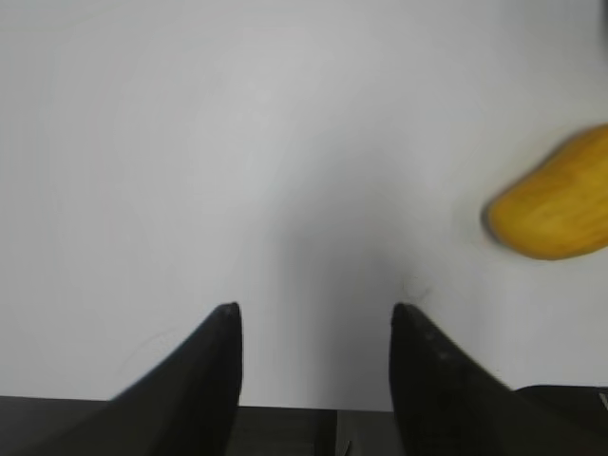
Could you check which is nearer to the camera, pixel (70, 53) or pixel (427, 431)?
Pixel (427, 431)
Could you check which is nearer to the camera, pixel (181, 430) or pixel (47, 239)?
Pixel (181, 430)
Please tell me the depth of pixel (92, 14) as seen from the camera.
0.298 m
